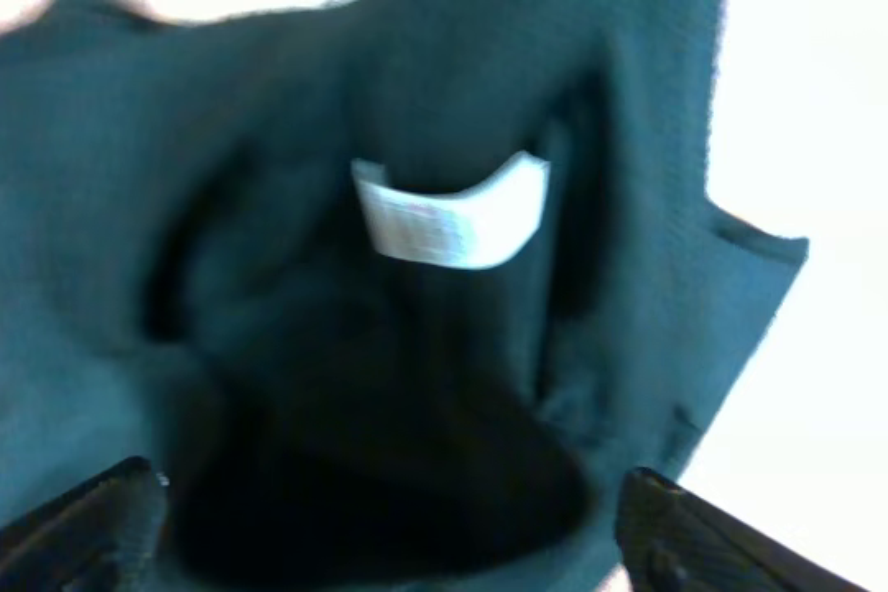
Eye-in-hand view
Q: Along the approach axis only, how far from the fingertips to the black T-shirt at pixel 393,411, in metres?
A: 0.077
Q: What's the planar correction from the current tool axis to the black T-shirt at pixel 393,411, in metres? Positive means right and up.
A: (0.002, -0.044)
